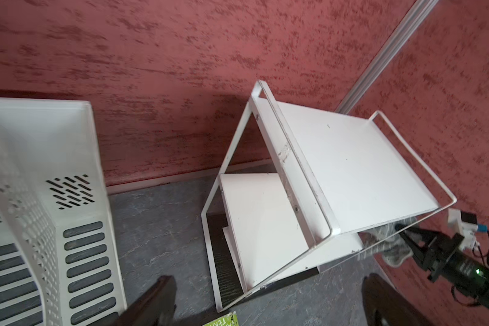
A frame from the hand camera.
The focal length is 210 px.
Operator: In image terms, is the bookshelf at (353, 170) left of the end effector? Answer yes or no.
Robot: No.
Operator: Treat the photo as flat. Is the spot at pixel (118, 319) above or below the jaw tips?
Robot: In the photo, the spot at pixel (118, 319) is below the jaw tips.
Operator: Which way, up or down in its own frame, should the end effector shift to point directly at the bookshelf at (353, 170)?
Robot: In the gripper frame, pointing straight at the bookshelf at (353, 170) requires the gripper to move down.
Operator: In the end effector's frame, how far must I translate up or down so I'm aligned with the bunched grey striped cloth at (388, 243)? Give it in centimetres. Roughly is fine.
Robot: The gripper's vertical error to the bunched grey striped cloth at (388, 243), expressed in its own frame, is 25cm down.
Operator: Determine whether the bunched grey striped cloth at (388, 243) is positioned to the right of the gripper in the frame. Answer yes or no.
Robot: Yes.
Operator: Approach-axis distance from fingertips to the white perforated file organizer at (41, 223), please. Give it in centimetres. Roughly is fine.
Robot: I'd say 19cm.
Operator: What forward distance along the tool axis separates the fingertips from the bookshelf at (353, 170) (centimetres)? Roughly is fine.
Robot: Looks like 19cm.
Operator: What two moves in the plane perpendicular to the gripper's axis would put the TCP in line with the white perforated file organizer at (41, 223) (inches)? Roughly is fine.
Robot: It's 14in to the left and 5in down in the gripper's frame.
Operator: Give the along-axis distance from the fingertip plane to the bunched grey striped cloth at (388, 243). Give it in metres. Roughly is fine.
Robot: Around 0.26m to go.
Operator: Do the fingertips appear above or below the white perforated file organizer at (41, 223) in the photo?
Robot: In the photo, the fingertips are below the white perforated file organizer at (41, 223).
